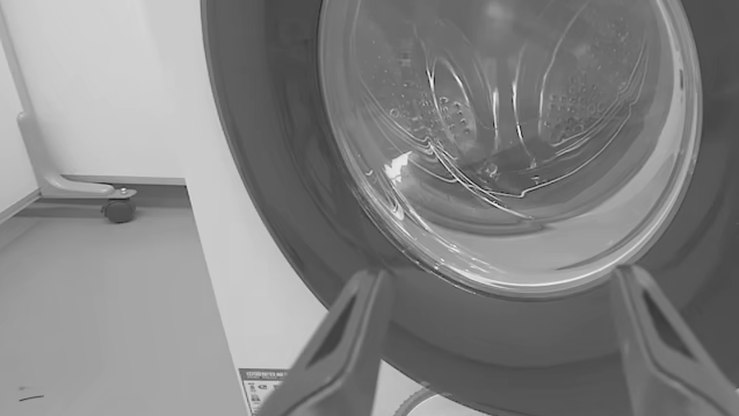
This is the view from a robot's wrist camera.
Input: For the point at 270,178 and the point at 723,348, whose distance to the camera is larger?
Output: The point at 270,178.
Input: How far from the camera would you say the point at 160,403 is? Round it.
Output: Approx. 75cm.
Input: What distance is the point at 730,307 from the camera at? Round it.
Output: Approx. 30cm.
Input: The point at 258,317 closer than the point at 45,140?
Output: Yes.
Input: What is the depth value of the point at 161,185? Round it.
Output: Approx. 122cm.
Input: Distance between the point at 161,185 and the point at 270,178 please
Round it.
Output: Approx. 75cm.
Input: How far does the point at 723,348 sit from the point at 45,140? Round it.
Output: Approx. 124cm.
